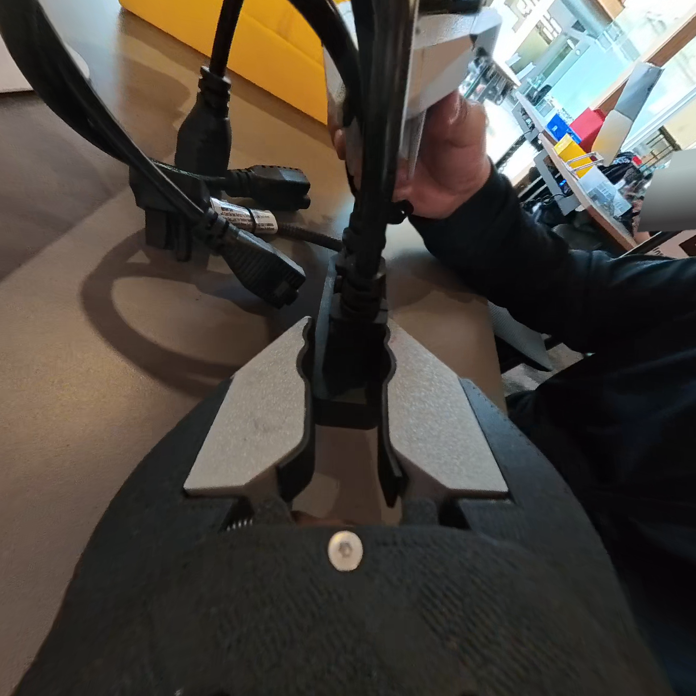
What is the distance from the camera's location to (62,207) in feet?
0.506

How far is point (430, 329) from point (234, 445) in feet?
0.753

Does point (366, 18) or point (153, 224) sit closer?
point (366, 18)

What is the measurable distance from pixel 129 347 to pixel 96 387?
0.074 feet

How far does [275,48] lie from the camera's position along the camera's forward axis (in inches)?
11.36

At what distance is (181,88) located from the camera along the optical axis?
9.88 inches

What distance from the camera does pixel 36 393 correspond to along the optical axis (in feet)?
0.379

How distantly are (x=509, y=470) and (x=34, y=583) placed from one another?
14.9 cm

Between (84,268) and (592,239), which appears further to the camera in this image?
(592,239)

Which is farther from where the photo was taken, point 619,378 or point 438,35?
point 619,378

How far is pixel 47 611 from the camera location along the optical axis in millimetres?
93

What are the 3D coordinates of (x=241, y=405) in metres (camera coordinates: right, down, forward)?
(-0.031, 0.016, 0.084)

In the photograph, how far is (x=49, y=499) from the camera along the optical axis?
4.09 inches

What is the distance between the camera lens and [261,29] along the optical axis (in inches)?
10.85

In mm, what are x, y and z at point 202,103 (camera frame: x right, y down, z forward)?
(-83, -139, 167)

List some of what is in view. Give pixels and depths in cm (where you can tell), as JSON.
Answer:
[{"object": "power strip", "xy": [324, 341]}, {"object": "tabletop", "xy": [94, 376], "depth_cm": 12.7}, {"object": "black plug", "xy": [354, 361], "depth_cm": 12.4}]

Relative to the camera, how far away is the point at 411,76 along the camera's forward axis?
10.7cm

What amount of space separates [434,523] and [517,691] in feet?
0.074
